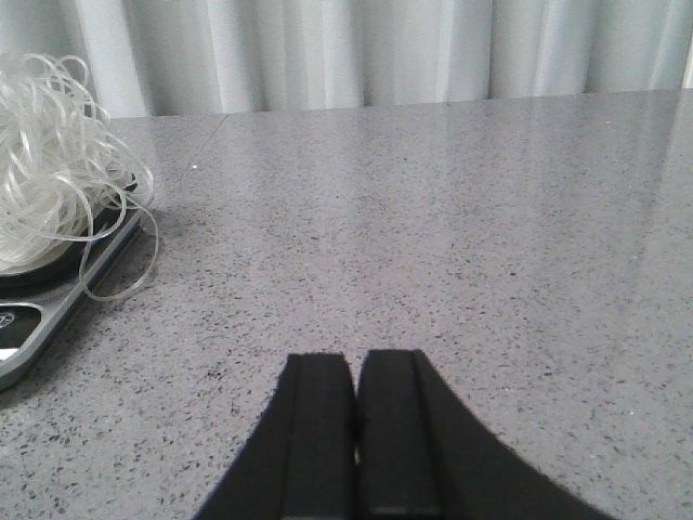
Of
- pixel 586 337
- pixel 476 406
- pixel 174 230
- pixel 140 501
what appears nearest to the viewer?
pixel 140 501

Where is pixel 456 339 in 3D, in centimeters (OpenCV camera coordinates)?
(5.3, 4.3, 25.1)

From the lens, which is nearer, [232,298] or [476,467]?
[476,467]

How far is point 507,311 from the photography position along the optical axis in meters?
0.27

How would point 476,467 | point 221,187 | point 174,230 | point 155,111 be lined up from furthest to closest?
point 155,111, point 221,187, point 174,230, point 476,467

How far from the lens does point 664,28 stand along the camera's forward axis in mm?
635

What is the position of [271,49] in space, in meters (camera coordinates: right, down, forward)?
(-0.089, -0.246, 0.665)

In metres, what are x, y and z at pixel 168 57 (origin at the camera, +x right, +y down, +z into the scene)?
(-0.218, -0.237, 0.671)

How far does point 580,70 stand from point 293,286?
1.770 ft

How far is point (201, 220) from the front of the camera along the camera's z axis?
0.38m

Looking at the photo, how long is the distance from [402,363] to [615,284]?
8.99 inches

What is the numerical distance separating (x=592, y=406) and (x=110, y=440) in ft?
0.62

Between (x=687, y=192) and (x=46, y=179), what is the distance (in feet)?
1.36

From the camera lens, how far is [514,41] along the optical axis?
65.6cm

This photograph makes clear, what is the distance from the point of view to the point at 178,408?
22.0 cm

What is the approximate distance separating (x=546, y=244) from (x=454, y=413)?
0.27 m

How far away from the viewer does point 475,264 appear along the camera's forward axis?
310mm

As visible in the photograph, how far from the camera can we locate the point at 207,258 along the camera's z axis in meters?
0.33

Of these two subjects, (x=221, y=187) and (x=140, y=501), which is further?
(x=221, y=187)

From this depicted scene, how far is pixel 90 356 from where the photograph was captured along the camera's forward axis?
25.3cm

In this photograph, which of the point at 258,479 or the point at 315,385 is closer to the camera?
the point at 258,479

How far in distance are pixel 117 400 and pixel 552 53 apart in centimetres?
62.3

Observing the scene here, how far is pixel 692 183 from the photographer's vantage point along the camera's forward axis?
1.314ft
